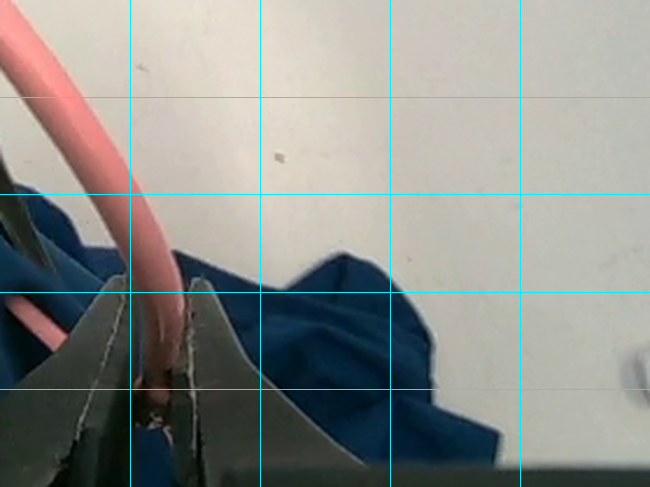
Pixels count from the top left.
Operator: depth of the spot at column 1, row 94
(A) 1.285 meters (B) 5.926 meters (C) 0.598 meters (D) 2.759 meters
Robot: C
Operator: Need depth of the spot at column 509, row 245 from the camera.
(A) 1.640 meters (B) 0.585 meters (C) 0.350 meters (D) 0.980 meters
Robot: B
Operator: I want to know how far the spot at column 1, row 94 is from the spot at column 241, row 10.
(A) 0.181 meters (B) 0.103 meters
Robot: A
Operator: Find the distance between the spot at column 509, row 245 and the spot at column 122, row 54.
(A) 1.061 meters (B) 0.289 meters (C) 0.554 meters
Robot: B
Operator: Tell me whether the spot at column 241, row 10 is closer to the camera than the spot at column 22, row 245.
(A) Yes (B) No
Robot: B
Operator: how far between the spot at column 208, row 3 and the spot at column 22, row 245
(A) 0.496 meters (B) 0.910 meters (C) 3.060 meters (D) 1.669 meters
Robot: A
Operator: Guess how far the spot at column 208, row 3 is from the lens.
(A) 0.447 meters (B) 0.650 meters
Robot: B
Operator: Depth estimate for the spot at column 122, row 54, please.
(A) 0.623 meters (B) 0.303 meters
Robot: A
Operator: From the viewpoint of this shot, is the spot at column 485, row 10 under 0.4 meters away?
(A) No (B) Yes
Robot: A
